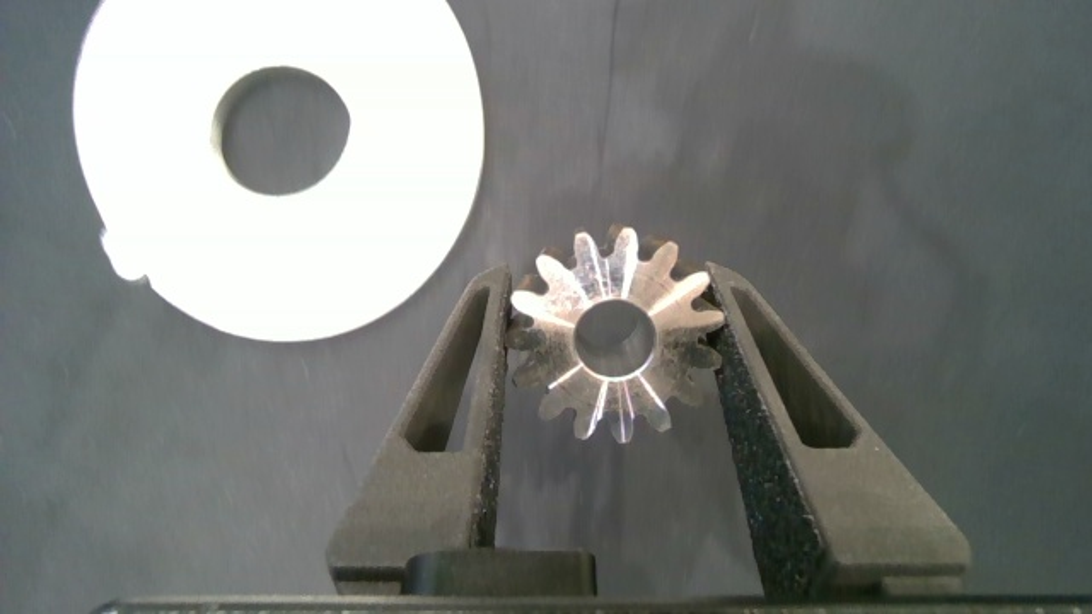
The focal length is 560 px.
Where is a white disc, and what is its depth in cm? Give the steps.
Pixel: (285, 266)
Opposite edges: (84, 170), (480, 170)
Apparent size = 480 − 84 = 396 px
Real size ≈ 13.8 cm
Distance from the camera = focal length × real size / apparent size = 560 × 13.8 / 396 = 19.5 cm
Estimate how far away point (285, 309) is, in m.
0.193
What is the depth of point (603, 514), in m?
0.199
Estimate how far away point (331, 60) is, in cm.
18.7
